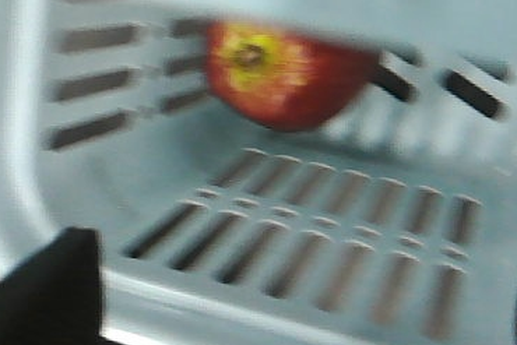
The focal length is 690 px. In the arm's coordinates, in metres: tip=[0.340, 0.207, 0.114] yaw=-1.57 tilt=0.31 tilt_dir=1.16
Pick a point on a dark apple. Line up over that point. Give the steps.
Dark apple: at (288, 81)
Going straight down, the gripper lands at: (446, 74)
Gap right in the picture ≈ -0.051 m
Gap up in the picture ≈ 0.007 m
Picture right, in the arm's axes = (cos(yaw), sin(yaw)) = (cos(-1.57), sin(-1.57)) = (0.001, -1.000)
Picture up, in the arm's axes = (-sin(yaw), cos(yaw)) = (1.000, 0.001)
Move = gap right × picture right + gap up × picture up = -0.051 × (0.001, -1.000) + 0.007 × (1.000, 0.001) = (0.007, 0.051) m
New position = tip + move = (0.340, 0.207) + (0.007, 0.051) = (0.347, 0.258) m
Length of the move = √(0.007² + 0.051²) = 0.051 m
Lined up before the move (within 0.02 m)? 0.051 ≥ 0.02, so no
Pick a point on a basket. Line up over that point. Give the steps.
Basket: at (336, 264)
Going straight down, the gripper lands at: (446, 74)
Gap right in the picture ≈ -0.025 m
Gap up in the picture ≈ -0.052 m
Picture right, in the arm's axes = (cos(yaw), sin(yaw)) = (cos(-1.57), sin(-1.57)) = (0.001, -1.000)
Picture up, in the arm's axes = (-sin(yaw), cos(yaw)) = (1.000, 0.001)
Move = gap right × picture right + gap up × picture up = -0.025 × (0.001, -1.000) + (-0.052) × (1.000, 0.001) = (-0.052, 0.025) m
New position = tip + move = (0.340, 0.207) + (-0.052, 0.025) = (0.288, 0.232) m
Length of the move = √((-0.052)² + 0.025²) = 0.058 m
Lined up before the move (within 0.02 m)? 0.058 ≥ 0.02, so no
